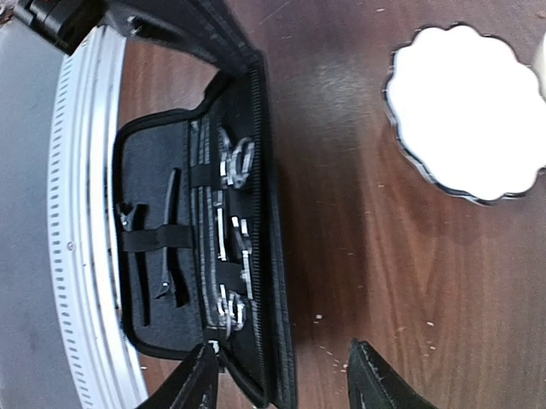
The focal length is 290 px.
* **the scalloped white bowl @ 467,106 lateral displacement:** Right: 5.0 in.
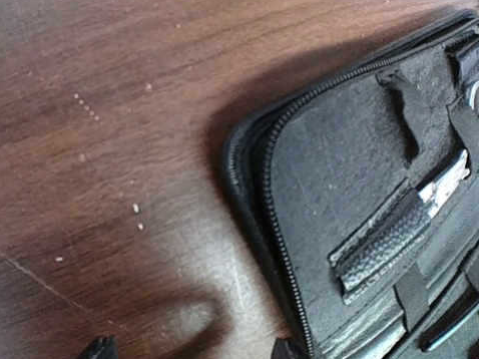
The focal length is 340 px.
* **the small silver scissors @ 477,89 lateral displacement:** Right: 6.3 in.
